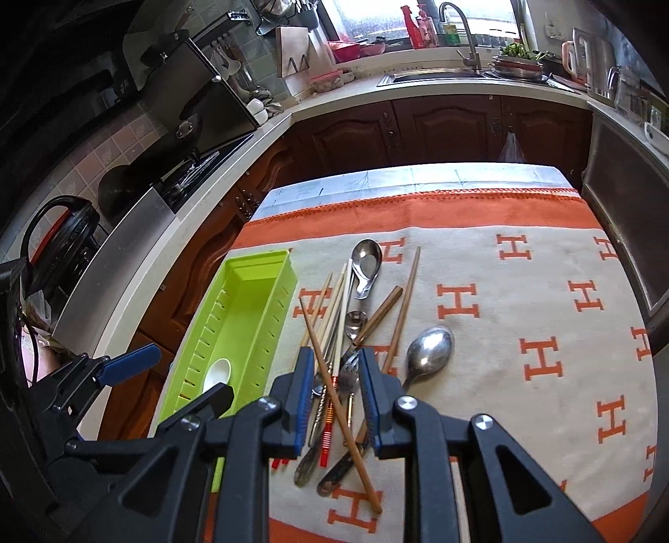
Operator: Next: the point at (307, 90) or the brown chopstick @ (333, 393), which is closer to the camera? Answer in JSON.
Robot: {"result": "brown chopstick @ (333, 393)"}
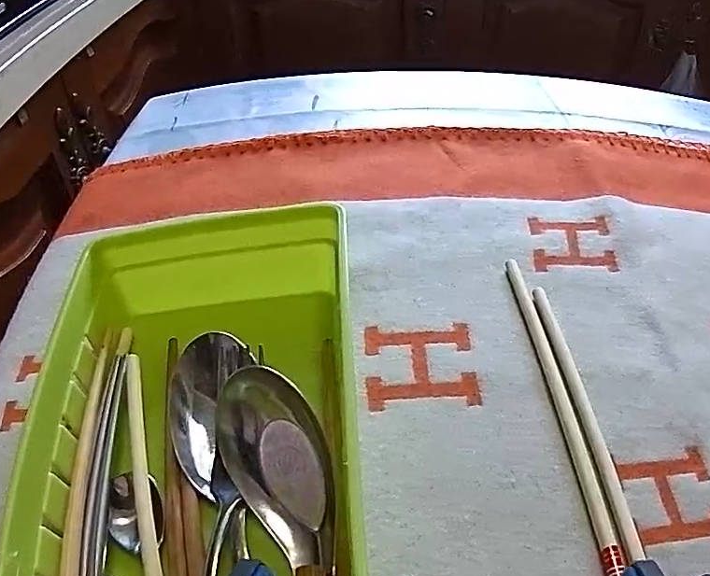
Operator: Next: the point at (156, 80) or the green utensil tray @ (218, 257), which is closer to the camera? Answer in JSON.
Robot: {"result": "green utensil tray @ (218, 257)"}
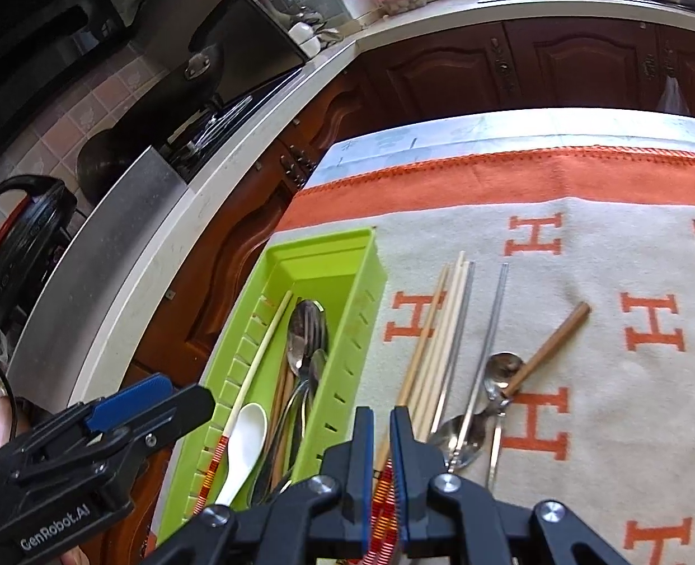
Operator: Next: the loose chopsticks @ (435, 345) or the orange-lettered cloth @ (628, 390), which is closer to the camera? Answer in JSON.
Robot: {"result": "orange-lettered cloth"}
